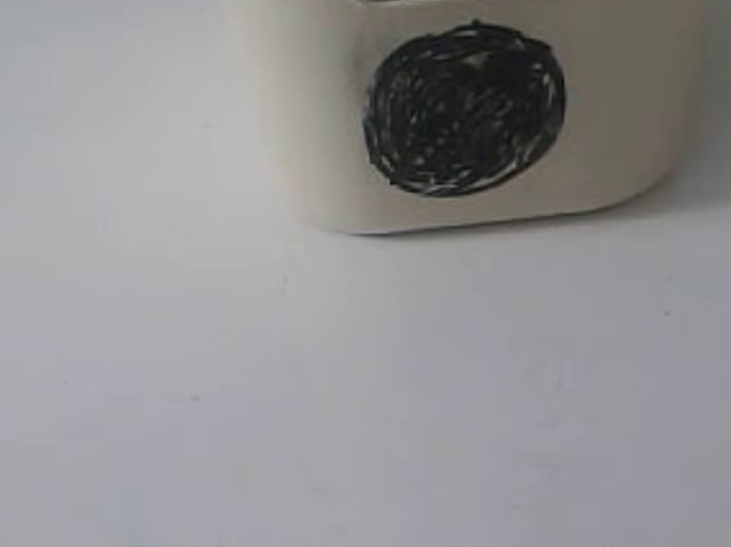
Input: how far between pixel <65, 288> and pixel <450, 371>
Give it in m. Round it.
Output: 0.15
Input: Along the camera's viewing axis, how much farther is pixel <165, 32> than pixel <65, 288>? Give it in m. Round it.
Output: 0.19
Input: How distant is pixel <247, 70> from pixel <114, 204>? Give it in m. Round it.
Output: 0.10
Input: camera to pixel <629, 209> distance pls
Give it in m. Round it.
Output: 0.46
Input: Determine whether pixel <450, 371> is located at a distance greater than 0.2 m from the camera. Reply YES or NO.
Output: YES
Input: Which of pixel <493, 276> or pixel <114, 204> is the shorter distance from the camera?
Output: pixel <493, 276>
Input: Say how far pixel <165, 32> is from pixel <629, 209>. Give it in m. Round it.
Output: 0.28
